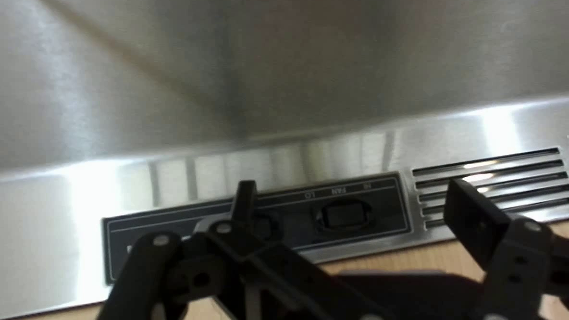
Camera-to-half-hidden panel switch at (267, 225) range?
a. 37.0 centimetres b. 17.1 centimetres
Answer:
b
Report the depth value at the spot at pixel (386, 56).
a. 14.1 centimetres b. 7.0 centimetres
Answer:
a
Is the camera more than 10 centimetres away from the spot at pixel (129, 231)?
a. No b. Yes
Answer:
b
If you measured from the camera, would the spot at pixel (253, 145) or the spot at pixel (473, 234) be closer?
a. the spot at pixel (473, 234) b. the spot at pixel (253, 145)
Answer:
a
What is the distance between the camera and the spot at pixel (45, 138)?
a. 7.1 centimetres b. 15.1 centimetres c. 3.3 centimetres
Answer:
b
